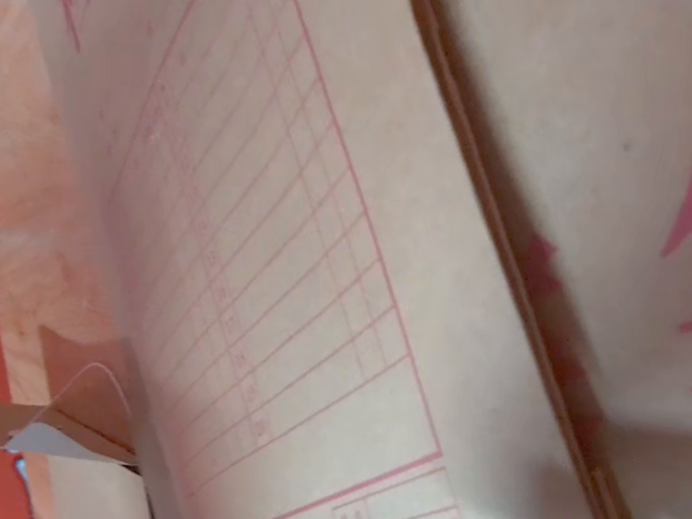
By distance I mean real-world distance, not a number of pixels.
the point at column 685, row 48 distance from the point at column 347, row 55: 3 inches.
camera range to the point at column 673, row 107: 3 inches.
the point at column 687, row 252 distance from lens: 3 inches.
